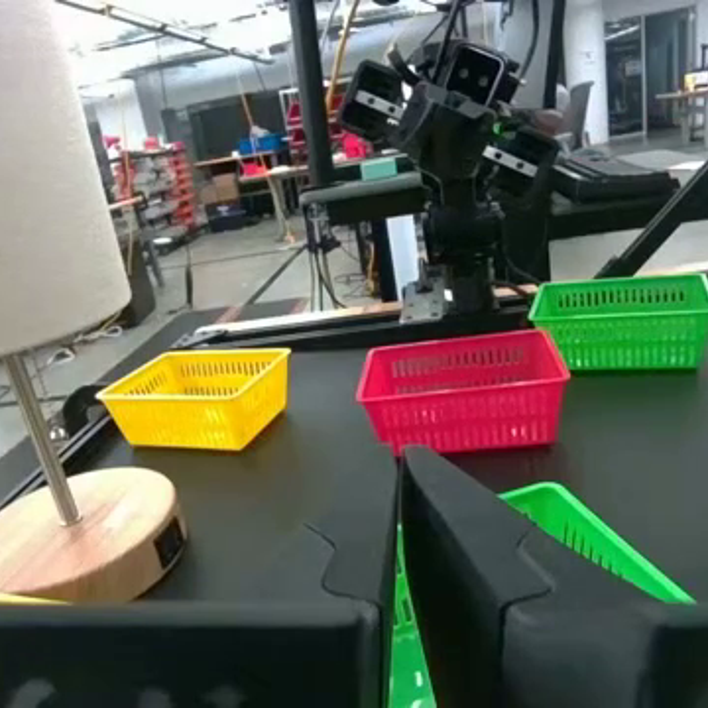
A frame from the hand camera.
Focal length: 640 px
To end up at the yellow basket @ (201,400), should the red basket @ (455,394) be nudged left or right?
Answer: Left
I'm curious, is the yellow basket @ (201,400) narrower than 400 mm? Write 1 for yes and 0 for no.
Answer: 1
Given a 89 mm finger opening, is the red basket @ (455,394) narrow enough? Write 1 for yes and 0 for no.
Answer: 0
